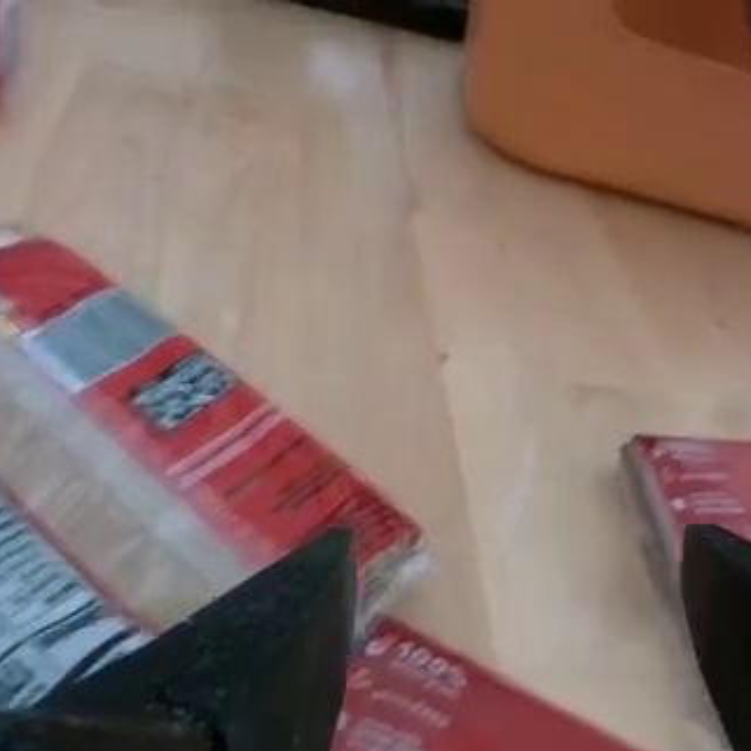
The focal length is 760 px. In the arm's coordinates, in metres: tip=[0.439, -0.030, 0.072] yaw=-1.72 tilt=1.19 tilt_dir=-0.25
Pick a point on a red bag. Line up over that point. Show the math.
Red bag: at (464, 749)
Spot straight below the gripper: (418, 737)
Gap right in the image ≈ 0.009 m
Gap up in the image ≈ -0.002 m
Image right, in the arm's axes = (cos(yaw), sin(yaw)) = (cos(-1.72), sin(-1.72)) = (-0.149, -0.989)
Image up, in the arm's axes = (-sin(yaw), cos(yaw)) = (0.989, -0.149)
Move = gap right × image right + gap up × image up = 0.009 × (-0.149, -0.989) + (-0.002) × (0.989, -0.149) = (-0.003, -0.009) m
New position = tip + move = (0.439, -0.030) + (-0.003, -0.009) = (0.436, -0.039) m
Length of the move = √((-0.003)² + (-0.009)²) = 0.009 m
Lined up already (within 0.02 m)? 0.009 < 0.02, so yes
